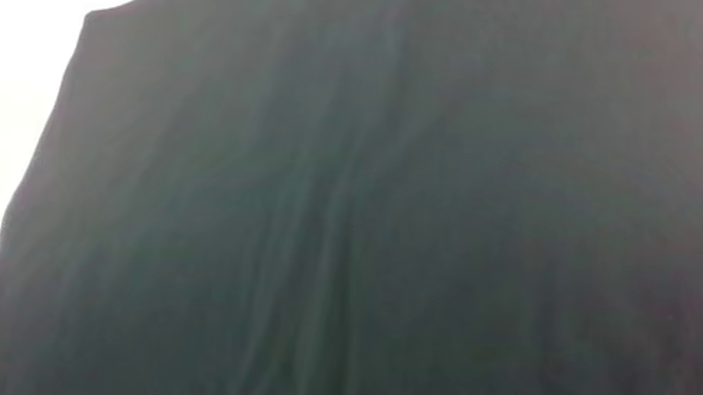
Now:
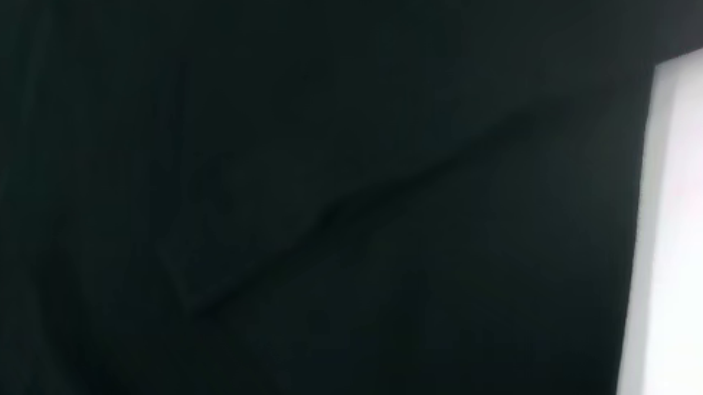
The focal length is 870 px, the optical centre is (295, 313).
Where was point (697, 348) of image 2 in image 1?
out of view
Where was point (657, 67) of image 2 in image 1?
out of view
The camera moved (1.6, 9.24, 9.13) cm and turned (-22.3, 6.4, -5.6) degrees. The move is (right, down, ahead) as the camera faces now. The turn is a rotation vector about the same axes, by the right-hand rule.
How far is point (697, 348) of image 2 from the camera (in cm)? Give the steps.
Same point in image 1: out of view, so can't triangulate
Depth ≈ 19.9 cm
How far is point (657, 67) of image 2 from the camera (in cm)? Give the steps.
Same point in image 1: out of view, so can't triangulate
Depth ≈ 21.4 cm
